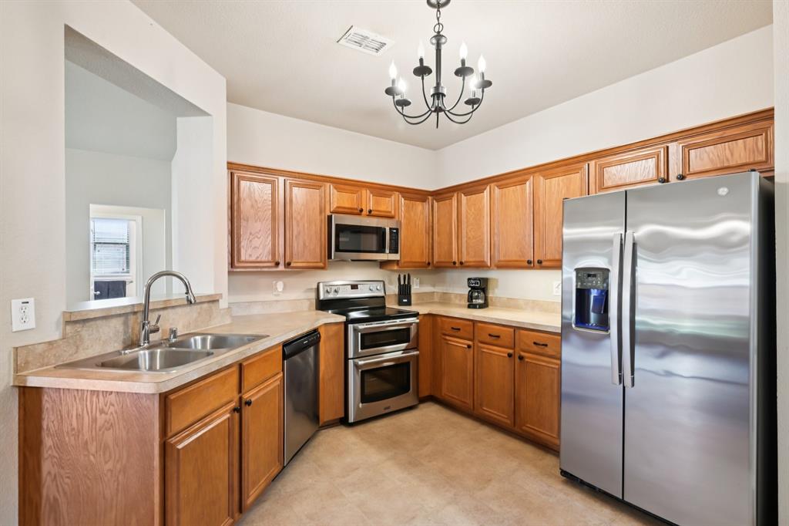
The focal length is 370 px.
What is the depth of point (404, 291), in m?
3.975
